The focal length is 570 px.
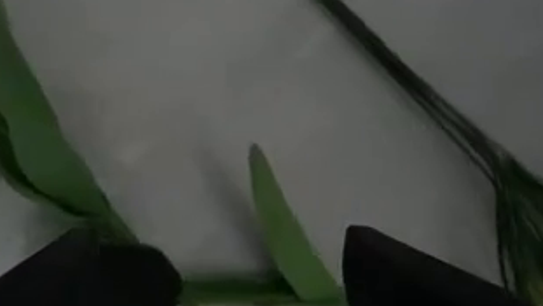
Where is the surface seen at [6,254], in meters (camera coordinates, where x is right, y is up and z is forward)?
(-0.098, -0.038, 0.196)

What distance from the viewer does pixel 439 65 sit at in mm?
290

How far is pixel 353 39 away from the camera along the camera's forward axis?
0.860 feet

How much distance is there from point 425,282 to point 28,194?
151mm

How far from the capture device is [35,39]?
7.51 inches

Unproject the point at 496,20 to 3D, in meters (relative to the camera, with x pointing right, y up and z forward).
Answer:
(0.110, 0.066, 0.305)

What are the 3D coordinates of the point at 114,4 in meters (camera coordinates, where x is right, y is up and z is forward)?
(-0.058, 0.055, 0.204)

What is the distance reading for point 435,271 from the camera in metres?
0.088

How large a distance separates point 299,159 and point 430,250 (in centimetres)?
9.6

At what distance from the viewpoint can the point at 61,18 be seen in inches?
7.66

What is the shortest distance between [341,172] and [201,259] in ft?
0.253

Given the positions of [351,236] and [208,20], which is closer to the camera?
[351,236]

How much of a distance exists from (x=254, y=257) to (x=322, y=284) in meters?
0.033

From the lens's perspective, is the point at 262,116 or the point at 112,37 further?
the point at 262,116

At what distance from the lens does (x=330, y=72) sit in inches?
10.17

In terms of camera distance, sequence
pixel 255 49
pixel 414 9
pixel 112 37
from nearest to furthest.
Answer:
pixel 112 37
pixel 255 49
pixel 414 9

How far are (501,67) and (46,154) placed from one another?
9.37 inches

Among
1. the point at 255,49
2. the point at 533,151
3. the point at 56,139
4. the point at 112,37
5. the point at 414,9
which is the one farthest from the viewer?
the point at 533,151

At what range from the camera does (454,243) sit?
0.313m

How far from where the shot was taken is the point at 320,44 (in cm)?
25.3

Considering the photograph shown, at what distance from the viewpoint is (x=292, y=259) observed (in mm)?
244

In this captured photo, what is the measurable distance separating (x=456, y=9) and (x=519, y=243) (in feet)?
0.416

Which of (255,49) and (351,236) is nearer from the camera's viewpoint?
(351,236)
